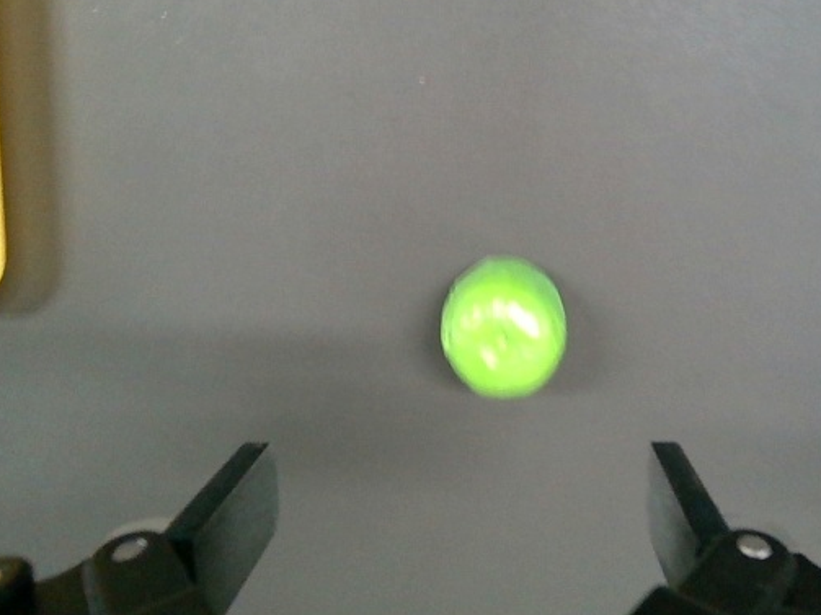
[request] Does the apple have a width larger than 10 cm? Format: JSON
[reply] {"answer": false}
